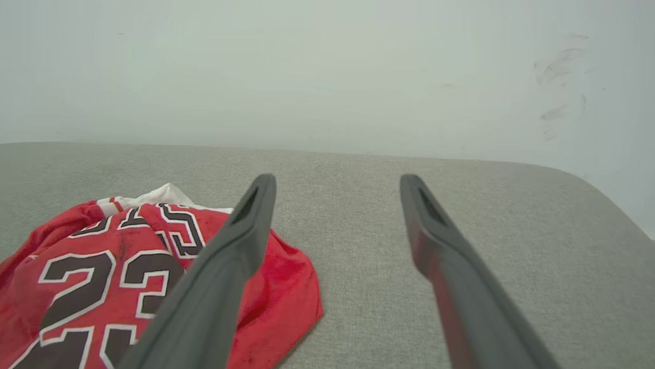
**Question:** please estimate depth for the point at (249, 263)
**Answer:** Roughly 3.3 in.

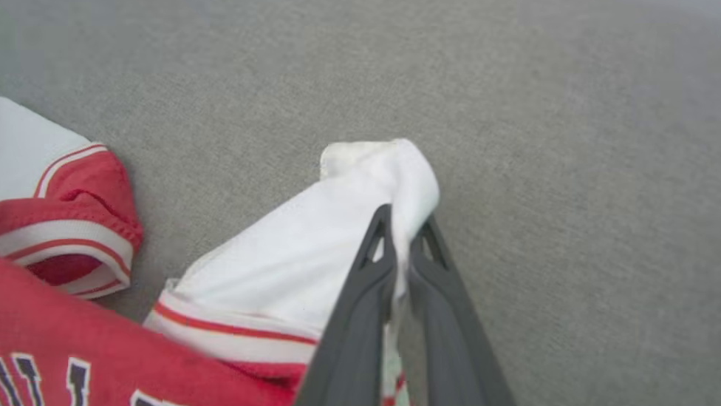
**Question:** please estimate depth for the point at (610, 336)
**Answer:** Roughly 6.3 in.

